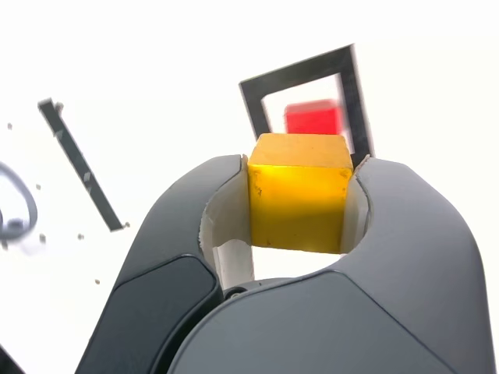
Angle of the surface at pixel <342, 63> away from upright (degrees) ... 89
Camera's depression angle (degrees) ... 64
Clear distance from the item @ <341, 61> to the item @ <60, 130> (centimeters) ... 17.4
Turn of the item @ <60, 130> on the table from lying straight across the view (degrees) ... 71
